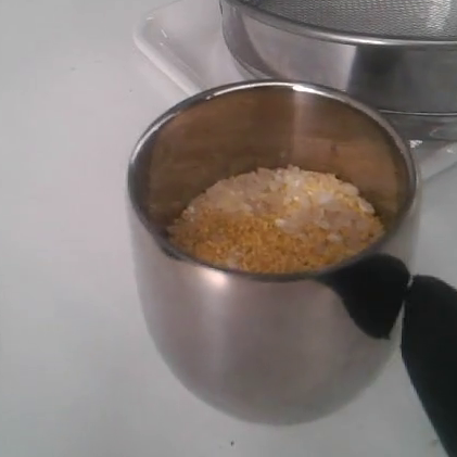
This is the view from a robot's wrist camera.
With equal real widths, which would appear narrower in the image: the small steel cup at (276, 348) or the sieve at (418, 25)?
The sieve.
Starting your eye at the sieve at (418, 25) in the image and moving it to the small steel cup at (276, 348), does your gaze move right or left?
Left.
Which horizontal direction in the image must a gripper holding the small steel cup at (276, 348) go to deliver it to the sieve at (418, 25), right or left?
Right.
